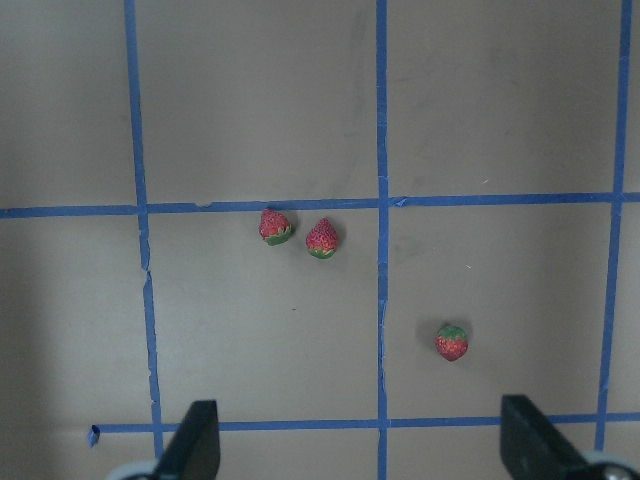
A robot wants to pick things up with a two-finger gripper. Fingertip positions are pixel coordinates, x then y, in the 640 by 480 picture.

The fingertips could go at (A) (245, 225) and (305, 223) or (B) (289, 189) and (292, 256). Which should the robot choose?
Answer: A

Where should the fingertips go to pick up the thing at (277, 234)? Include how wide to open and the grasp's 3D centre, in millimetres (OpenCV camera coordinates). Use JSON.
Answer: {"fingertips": [[267, 193], [280, 259]], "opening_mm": 68, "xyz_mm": [-48, -15, 467]}

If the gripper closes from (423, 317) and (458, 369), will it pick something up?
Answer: Yes

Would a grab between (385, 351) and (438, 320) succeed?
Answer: No

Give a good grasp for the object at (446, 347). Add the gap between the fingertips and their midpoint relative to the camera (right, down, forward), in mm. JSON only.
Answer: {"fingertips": [[420, 337], [475, 337]], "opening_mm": 57, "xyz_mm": [131, 100, 483]}

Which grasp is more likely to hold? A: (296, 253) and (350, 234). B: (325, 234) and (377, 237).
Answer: A

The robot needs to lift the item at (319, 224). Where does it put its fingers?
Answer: [[295, 239], [347, 239]]

